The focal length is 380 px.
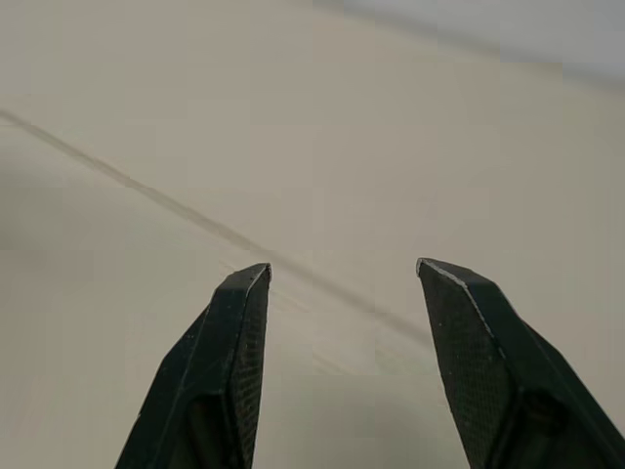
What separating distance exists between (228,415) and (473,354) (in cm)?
4.4

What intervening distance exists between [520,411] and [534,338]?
0.041 ft

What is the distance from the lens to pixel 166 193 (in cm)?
23.9

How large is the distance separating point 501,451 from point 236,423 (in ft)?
0.143

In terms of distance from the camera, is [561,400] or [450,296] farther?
[450,296]

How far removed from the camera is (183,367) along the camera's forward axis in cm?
6.3

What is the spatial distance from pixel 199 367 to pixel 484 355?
4.8 cm

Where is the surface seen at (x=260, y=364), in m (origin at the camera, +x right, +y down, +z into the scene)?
(-0.011, 0.027, 0.080)

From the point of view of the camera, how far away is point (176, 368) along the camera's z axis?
6.3 centimetres

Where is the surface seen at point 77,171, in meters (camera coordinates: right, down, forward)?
(-0.160, -0.043, 0.255)

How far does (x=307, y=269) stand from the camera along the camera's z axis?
191mm

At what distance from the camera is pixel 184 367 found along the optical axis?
0.205ft

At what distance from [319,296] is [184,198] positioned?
113 mm

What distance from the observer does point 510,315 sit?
0.068 meters

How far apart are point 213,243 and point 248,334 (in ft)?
0.486

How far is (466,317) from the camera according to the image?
7.2cm

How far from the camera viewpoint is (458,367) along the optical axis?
7.5cm

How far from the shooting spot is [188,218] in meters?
0.225

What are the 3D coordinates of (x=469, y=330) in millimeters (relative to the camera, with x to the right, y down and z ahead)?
(29, 18, 70)
